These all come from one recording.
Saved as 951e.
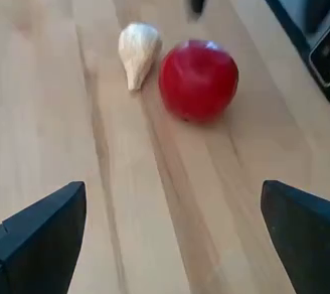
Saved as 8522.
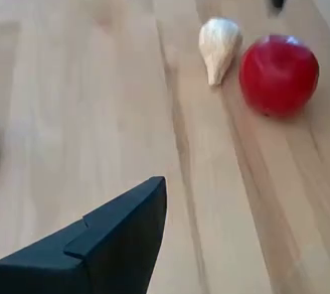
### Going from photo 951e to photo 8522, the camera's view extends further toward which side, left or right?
left

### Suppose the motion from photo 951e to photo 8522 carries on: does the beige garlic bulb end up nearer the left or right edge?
right

